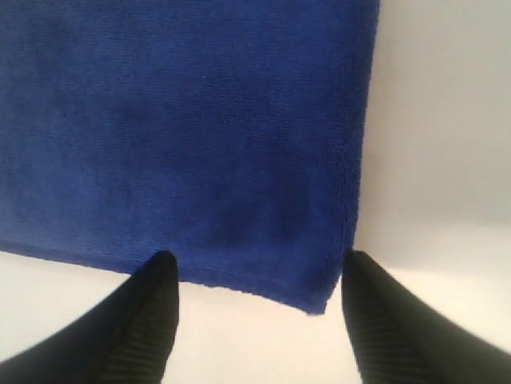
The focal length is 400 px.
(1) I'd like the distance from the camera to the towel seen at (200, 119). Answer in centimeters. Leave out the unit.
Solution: 14.0
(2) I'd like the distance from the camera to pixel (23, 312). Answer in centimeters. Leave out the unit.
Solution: 19.1
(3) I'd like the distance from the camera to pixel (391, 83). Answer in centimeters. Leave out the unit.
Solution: 12.8
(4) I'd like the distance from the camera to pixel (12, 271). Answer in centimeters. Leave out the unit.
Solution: 18.9
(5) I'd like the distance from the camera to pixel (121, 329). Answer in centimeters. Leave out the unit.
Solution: 8.4
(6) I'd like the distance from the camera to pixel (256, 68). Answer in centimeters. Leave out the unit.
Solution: 13.1
